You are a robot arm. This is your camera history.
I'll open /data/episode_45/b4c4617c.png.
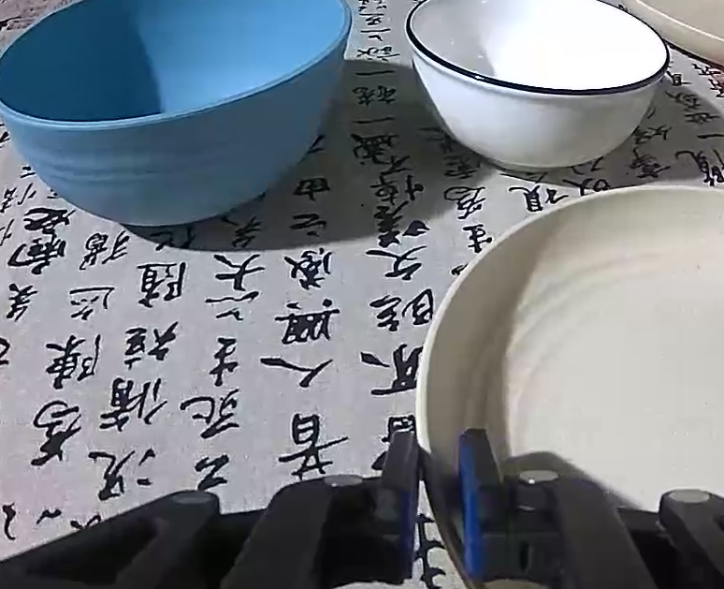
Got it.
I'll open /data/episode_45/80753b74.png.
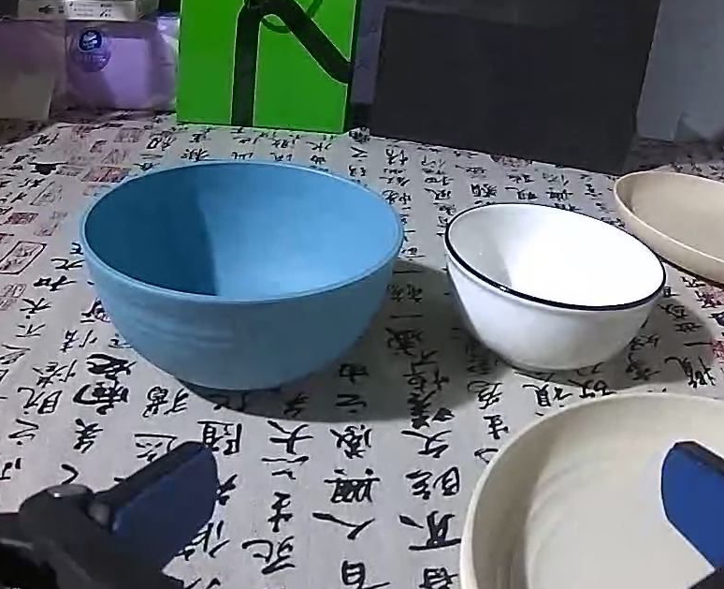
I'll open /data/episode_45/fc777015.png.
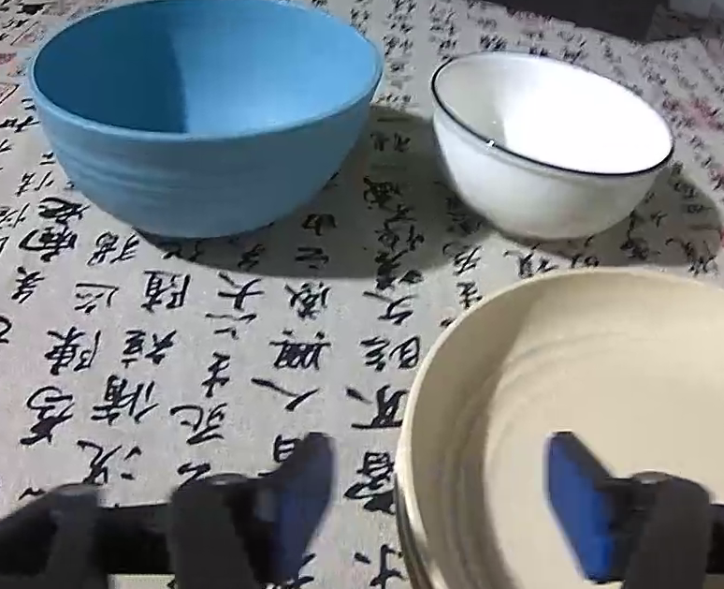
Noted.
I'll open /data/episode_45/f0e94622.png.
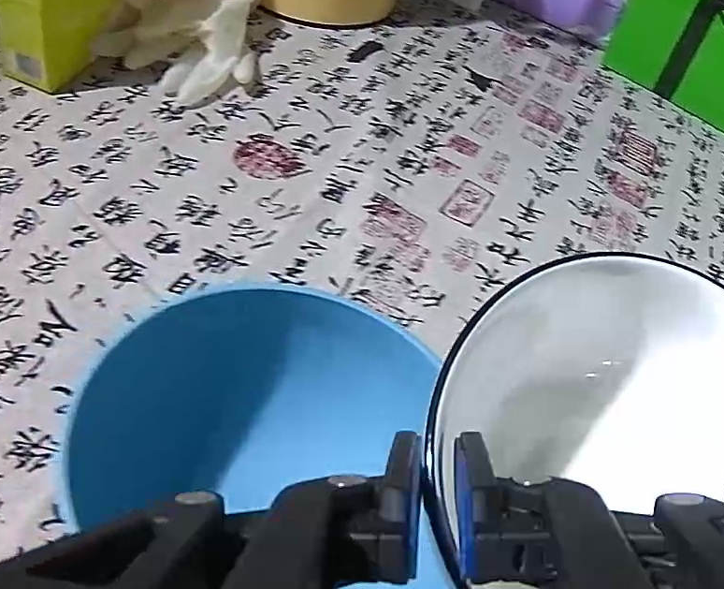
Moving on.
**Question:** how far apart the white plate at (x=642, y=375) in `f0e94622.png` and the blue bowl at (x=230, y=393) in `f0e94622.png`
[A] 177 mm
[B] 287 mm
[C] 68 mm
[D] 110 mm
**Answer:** A

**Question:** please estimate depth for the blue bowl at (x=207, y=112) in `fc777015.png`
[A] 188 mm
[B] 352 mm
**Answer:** B

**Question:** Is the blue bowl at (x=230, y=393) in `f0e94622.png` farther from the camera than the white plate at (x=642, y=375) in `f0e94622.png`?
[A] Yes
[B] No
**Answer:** A

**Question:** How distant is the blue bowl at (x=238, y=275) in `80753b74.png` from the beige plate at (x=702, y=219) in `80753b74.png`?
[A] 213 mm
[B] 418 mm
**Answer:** B

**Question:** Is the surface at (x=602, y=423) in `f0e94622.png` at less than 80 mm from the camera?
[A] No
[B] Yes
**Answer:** A

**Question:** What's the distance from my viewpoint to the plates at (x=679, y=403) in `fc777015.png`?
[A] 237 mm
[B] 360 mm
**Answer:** A

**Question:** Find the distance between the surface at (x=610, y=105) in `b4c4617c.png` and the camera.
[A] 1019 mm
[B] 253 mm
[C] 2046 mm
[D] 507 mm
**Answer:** B

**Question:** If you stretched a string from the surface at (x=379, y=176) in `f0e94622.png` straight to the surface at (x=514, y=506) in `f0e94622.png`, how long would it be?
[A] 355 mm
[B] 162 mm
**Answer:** A

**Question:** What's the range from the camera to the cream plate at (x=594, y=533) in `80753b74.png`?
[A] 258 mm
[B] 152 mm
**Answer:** A

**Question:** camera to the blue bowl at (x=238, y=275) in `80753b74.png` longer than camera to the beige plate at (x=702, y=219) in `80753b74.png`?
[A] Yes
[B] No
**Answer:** B

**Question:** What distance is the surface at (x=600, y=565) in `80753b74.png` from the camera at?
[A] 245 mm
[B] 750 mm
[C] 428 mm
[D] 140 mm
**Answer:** A

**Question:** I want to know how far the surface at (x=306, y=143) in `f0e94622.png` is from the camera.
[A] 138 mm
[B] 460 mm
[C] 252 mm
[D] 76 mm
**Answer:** B

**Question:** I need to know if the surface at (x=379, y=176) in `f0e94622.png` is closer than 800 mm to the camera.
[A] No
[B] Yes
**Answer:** B

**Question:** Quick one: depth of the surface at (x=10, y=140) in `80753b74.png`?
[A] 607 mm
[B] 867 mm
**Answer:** A

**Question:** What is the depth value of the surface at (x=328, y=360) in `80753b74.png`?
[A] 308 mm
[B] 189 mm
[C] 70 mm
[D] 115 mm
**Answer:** A

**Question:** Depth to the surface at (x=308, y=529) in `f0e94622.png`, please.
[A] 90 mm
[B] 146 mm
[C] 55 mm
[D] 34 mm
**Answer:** A

